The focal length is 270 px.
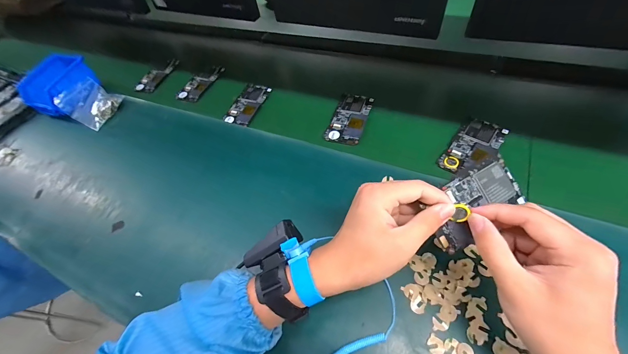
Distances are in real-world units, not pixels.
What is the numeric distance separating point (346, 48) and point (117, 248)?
2.238 feet

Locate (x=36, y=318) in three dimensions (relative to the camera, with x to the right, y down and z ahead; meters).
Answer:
(-1.062, 0.542, 1.022)

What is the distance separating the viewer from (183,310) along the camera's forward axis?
270 millimetres

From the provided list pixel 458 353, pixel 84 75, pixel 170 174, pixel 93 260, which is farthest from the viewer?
pixel 84 75

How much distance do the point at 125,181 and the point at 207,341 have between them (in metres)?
0.385

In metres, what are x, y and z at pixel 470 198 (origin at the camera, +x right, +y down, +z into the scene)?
(0.167, 0.023, 0.286)

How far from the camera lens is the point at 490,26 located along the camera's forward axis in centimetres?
46.0

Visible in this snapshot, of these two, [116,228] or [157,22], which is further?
[157,22]

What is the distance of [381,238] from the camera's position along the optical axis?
238mm

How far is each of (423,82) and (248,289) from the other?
2.099ft

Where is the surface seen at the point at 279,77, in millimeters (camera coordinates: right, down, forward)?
(-93, -271, 726)

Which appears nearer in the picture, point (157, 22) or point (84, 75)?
point (84, 75)

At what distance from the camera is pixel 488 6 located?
44.7 centimetres

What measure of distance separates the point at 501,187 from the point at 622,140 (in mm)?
535

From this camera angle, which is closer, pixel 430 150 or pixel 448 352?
pixel 448 352

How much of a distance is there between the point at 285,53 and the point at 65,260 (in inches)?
24.89

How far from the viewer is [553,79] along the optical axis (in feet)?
1.855

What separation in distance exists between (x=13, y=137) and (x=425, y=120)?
910mm

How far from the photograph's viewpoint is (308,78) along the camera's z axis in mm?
738

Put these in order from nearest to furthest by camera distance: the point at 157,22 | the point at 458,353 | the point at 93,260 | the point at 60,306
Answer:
the point at 458,353, the point at 93,260, the point at 157,22, the point at 60,306

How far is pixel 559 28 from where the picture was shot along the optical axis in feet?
1.401

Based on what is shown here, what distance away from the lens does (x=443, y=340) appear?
29.2cm

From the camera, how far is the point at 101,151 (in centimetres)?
54.8
